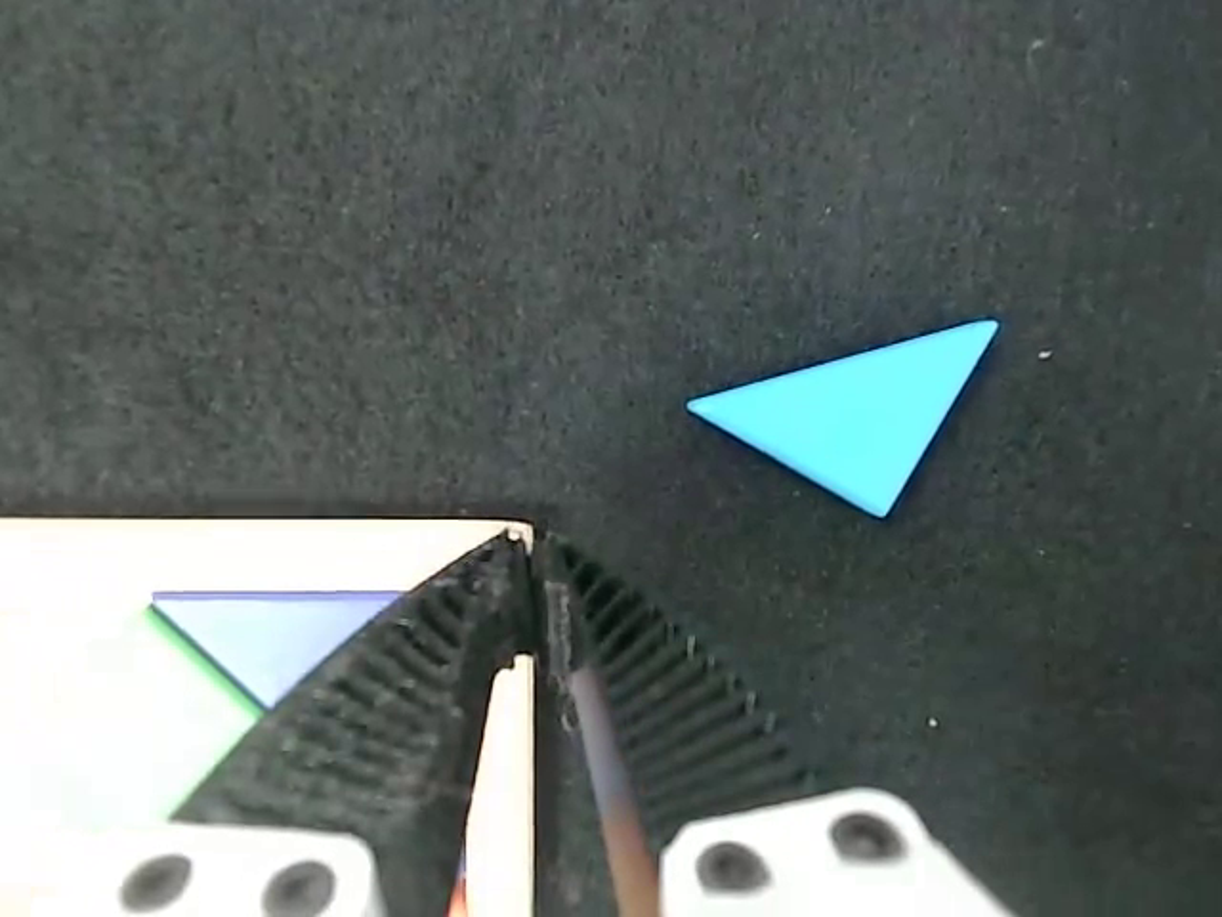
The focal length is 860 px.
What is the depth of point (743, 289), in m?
0.14
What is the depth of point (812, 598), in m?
0.14
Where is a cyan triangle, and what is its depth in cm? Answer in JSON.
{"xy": [860, 409], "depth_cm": 13.5}
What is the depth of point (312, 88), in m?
0.14
